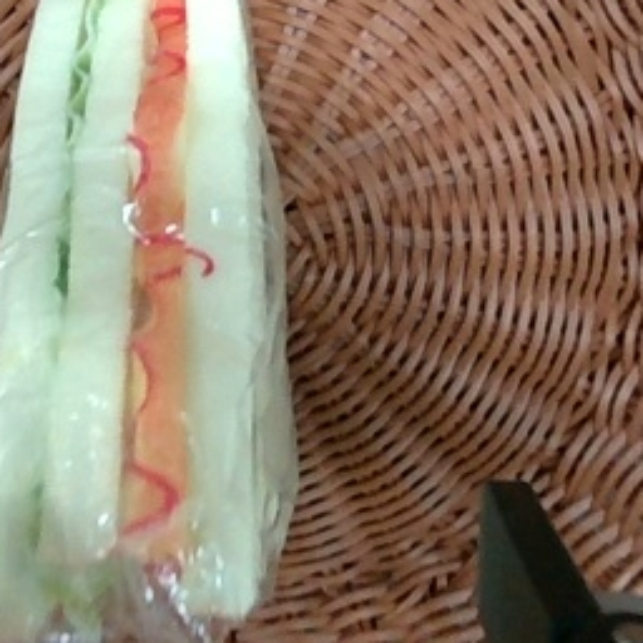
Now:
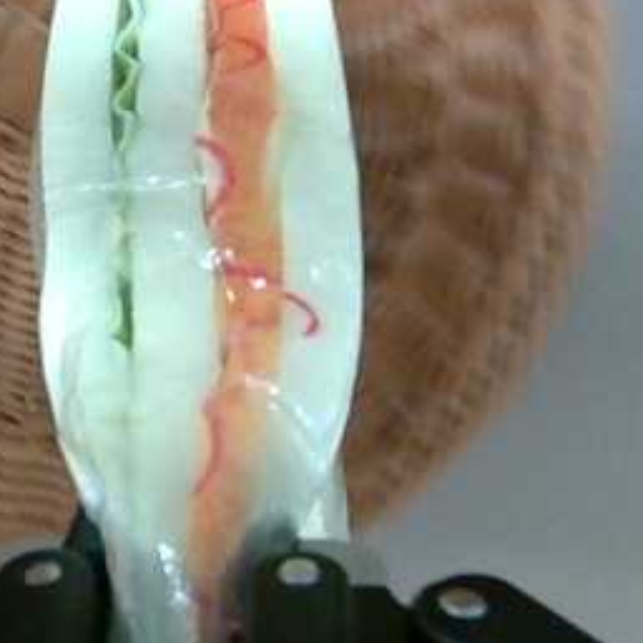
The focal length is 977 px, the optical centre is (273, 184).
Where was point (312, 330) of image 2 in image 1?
moved
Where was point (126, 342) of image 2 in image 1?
moved
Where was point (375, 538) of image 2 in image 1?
out of view
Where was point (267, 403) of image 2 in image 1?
moved
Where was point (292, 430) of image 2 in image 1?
moved
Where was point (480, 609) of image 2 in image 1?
on the gripper
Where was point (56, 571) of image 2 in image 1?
on the gripper
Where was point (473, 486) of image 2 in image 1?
out of view
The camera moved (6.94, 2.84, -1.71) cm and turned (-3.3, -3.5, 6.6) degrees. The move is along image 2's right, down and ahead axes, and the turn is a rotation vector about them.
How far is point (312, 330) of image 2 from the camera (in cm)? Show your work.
In image 1: it moved, so can't triangulate
Depth ~ 13.5 cm
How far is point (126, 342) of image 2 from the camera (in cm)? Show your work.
In image 1: it moved, so can't triangulate
Depth ~ 13.2 cm
